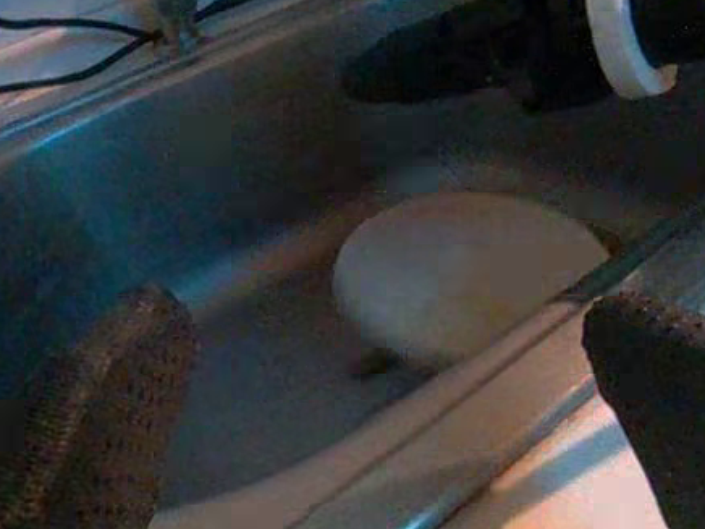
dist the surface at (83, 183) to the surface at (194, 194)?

~7.8 centimetres

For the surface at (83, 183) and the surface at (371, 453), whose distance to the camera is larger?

the surface at (83, 183)

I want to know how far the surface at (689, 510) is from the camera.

~7.9 centimetres

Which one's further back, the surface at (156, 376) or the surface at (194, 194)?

the surface at (194, 194)

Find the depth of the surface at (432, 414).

~16.9 centimetres

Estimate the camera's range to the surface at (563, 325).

~18.2 centimetres

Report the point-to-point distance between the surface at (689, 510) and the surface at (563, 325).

~10.5 centimetres

